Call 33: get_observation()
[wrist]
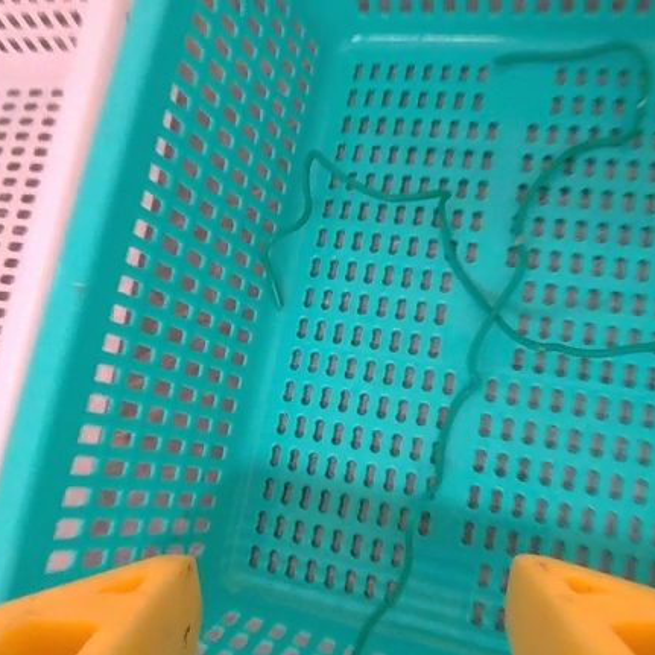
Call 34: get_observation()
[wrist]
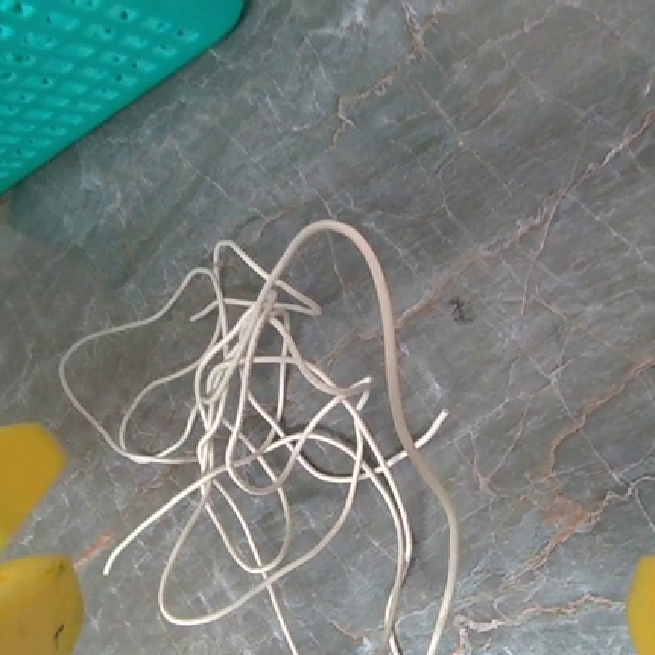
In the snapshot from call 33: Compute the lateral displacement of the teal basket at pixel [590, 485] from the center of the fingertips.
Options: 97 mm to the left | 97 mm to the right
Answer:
97 mm to the right
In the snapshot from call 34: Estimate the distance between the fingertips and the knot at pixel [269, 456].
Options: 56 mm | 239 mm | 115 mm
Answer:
115 mm
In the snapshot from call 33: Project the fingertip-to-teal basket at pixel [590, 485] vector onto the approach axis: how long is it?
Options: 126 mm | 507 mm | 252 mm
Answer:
126 mm
